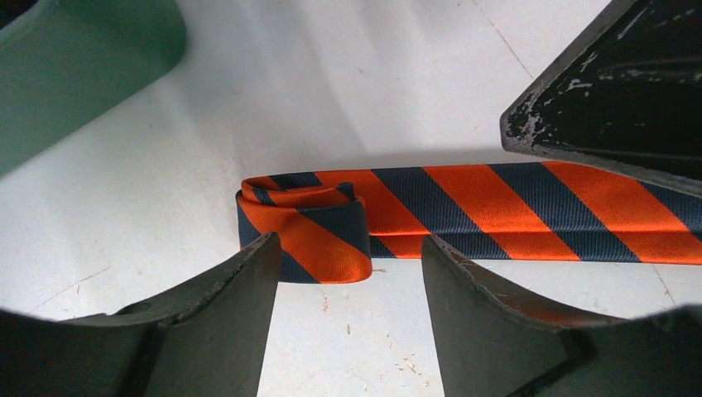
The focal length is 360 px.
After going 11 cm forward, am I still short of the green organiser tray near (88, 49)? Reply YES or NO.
NO.
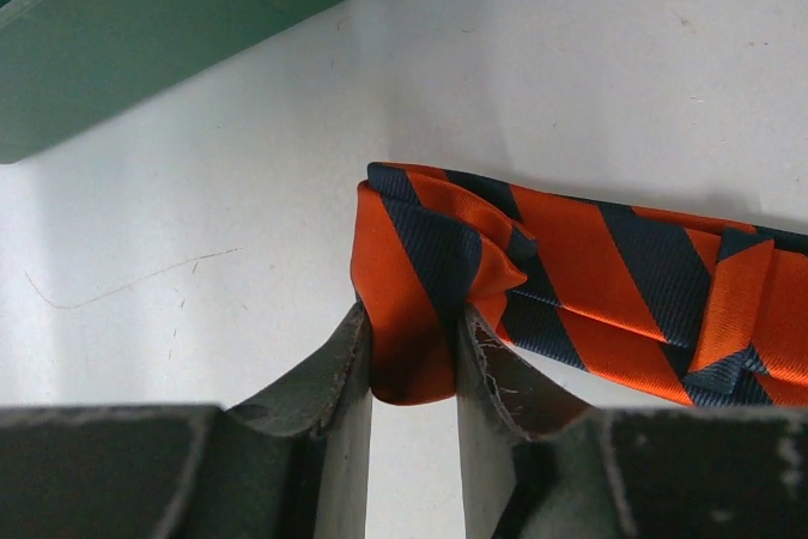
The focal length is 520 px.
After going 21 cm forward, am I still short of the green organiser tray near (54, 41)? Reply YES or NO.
NO.
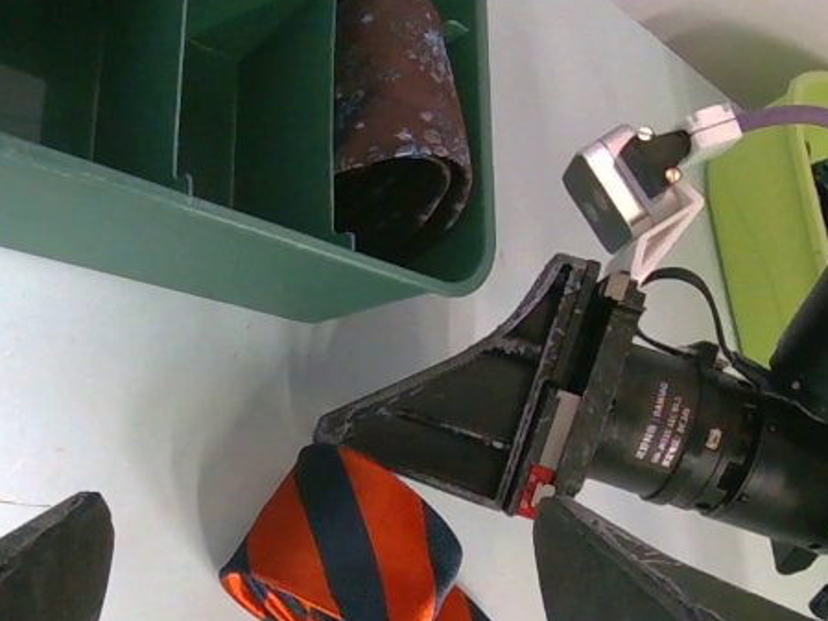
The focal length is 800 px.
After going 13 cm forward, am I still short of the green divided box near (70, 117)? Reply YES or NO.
YES.
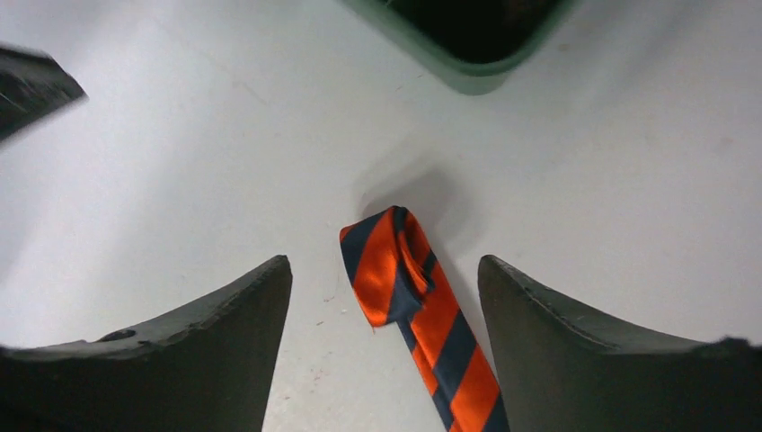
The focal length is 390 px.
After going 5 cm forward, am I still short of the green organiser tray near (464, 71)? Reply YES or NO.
YES.
